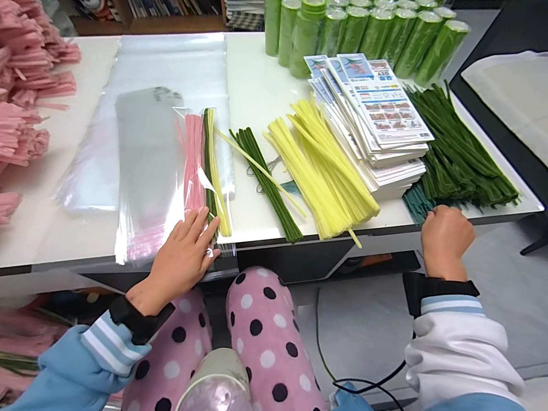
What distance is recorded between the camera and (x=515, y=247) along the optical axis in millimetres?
1074

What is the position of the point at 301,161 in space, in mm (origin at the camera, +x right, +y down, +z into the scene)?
(59, -95, 516)

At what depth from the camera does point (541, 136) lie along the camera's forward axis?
0.954 meters

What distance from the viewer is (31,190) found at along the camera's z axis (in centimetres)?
47.6

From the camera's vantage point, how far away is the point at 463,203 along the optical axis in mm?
505

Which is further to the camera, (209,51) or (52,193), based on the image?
(209,51)

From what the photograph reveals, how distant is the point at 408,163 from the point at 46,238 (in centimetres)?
68.5

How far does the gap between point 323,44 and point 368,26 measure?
12.4 cm

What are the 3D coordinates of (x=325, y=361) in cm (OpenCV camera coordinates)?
(17.6, 52.8, 81.6)

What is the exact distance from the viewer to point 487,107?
112.3 centimetres

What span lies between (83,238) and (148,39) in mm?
702

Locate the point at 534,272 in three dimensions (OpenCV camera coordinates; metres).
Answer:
(1.124, 0.291, 1.042)

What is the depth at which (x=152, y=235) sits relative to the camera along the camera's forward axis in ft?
1.405

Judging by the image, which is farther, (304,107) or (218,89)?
(218,89)

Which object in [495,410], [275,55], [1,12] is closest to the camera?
[495,410]

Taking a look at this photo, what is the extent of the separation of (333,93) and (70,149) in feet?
1.950

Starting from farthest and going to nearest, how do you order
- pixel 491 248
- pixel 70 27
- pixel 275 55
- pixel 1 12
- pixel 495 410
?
pixel 70 27 → pixel 491 248 → pixel 275 55 → pixel 1 12 → pixel 495 410

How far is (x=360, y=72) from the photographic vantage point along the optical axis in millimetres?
545

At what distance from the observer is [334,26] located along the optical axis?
0.615m

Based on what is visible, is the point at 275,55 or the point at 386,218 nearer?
the point at 386,218

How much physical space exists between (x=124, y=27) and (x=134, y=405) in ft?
8.441

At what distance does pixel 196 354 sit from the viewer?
45.0 centimetres

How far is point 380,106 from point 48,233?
0.671 m
